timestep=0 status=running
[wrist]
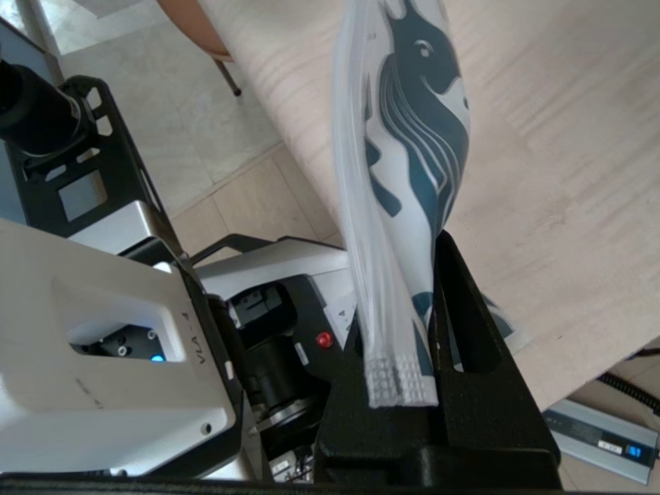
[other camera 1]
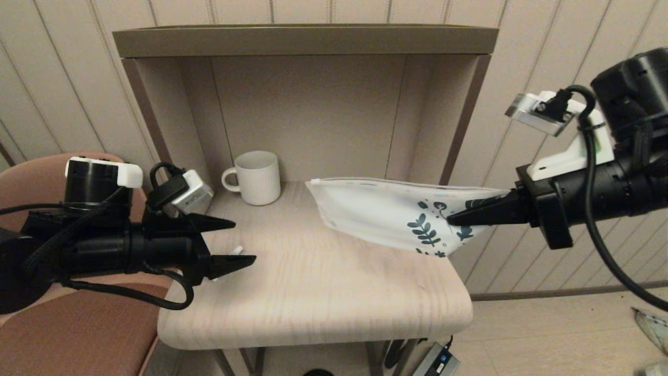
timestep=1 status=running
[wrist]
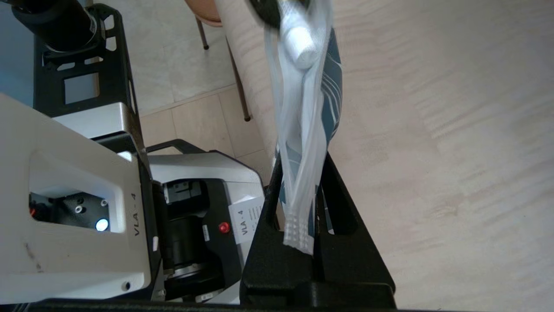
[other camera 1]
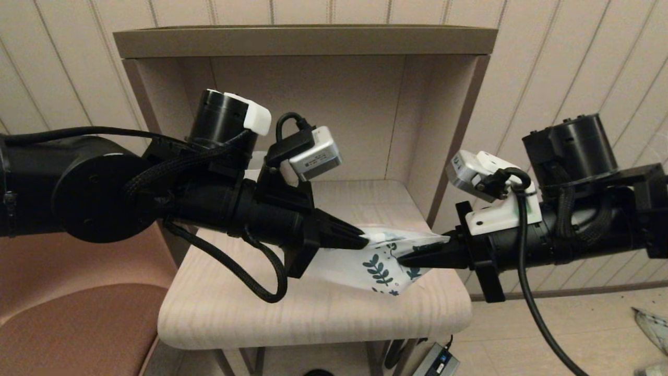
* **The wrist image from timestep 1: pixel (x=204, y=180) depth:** 79 cm
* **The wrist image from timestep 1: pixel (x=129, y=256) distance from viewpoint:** 34 cm
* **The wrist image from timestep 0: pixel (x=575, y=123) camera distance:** 27 cm
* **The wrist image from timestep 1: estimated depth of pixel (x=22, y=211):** 21 cm
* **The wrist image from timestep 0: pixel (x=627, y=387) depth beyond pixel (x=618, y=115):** 57 cm
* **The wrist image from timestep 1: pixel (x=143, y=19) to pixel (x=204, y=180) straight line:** 102 cm
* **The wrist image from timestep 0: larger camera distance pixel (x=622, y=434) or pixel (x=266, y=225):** pixel (x=266, y=225)
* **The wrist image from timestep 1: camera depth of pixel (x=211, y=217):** 74 cm
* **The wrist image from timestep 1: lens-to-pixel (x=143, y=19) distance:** 135 cm
